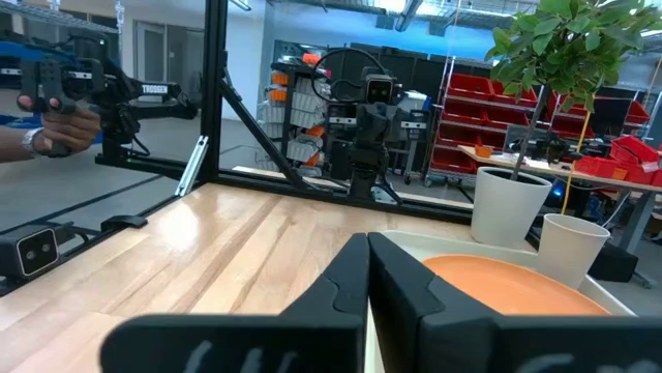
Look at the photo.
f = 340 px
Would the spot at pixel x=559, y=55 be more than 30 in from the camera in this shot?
no
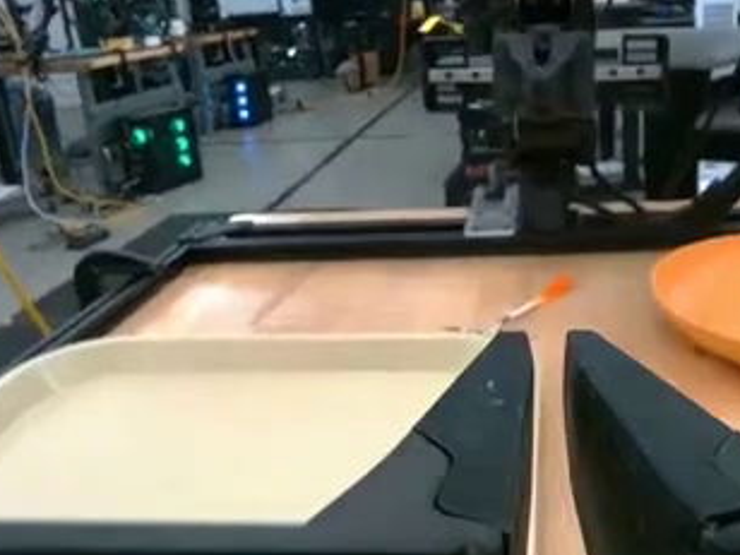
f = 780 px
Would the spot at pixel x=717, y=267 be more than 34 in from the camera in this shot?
no
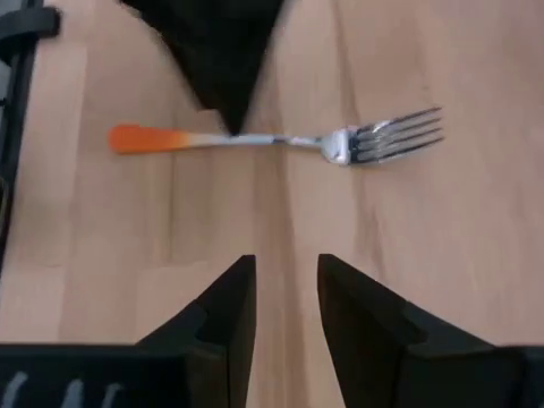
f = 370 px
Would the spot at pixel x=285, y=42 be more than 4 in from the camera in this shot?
yes
